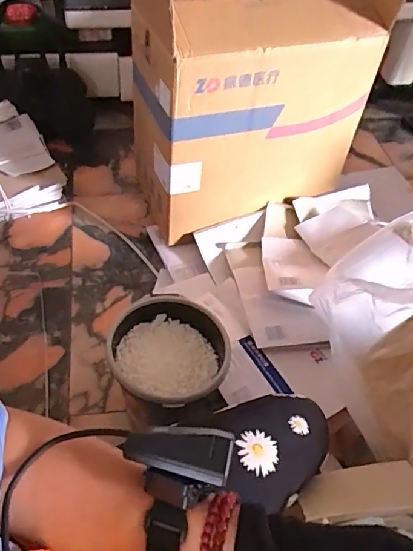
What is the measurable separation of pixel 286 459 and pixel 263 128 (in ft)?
2.872

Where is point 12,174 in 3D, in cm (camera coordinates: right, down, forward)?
(-60.0, -31.1, 137.0)

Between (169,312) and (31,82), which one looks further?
(31,82)

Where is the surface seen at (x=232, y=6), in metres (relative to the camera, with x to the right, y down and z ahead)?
(0.055, -0.629, 1.112)

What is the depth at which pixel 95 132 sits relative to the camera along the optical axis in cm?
168.0

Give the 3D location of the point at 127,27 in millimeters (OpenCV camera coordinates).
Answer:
(-271, -833, 1547)

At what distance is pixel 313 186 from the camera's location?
138.9 cm

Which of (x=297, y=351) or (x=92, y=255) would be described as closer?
(x=297, y=351)

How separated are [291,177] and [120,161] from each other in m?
0.592

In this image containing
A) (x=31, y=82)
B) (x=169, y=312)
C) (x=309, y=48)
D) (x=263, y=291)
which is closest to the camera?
(x=169, y=312)

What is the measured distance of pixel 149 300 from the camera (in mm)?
984

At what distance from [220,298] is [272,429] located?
0.712 metres

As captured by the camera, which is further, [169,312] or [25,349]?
[25,349]

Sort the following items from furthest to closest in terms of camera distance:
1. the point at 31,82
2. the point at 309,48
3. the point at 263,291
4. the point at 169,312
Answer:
the point at 31,82, the point at 263,291, the point at 309,48, the point at 169,312

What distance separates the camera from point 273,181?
134.0cm

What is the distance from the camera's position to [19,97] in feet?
4.907

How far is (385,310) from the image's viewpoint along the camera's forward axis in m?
0.758

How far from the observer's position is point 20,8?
147.0 centimetres

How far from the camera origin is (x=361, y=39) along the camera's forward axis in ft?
3.692

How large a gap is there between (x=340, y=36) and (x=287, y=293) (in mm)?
627

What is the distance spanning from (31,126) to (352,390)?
1234mm

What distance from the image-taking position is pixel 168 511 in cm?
29.9

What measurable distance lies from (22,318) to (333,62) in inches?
39.11
